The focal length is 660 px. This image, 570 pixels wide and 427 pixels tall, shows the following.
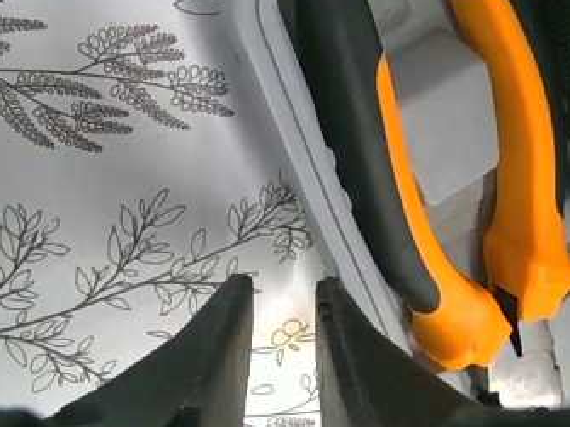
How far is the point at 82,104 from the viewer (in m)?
0.132

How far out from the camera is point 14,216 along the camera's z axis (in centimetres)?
13.4

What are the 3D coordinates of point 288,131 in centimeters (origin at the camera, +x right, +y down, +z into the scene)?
(0.1, -1.6, 12.9)

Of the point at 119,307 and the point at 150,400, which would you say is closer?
the point at 150,400

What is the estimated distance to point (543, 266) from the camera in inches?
6.47

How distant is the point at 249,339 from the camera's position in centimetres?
14.5

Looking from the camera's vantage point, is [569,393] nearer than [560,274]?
No

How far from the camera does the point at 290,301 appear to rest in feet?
0.551

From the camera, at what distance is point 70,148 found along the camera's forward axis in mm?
134

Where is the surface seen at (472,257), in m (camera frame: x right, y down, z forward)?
(0.050, 0.012, 0.176)

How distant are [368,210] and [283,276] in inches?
1.39

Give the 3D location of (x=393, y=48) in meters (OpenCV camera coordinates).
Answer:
(0.025, -0.037, 0.148)

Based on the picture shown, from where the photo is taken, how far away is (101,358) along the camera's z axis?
152mm

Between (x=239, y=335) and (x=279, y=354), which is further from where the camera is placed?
(x=279, y=354)

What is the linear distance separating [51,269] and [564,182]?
12.4cm

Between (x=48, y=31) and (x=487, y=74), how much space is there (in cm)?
9.2

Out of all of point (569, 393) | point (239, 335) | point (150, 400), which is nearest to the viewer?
point (150, 400)

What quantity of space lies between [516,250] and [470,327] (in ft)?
0.076

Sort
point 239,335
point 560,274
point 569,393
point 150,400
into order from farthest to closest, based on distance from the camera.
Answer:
point 569,393 > point 560,274 > point 239,335 > point 150,400

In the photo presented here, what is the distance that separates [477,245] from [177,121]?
8.6 cm

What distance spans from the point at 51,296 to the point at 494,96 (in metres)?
0.107

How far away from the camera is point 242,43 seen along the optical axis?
12.1 centimetres

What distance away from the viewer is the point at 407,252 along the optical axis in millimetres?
145
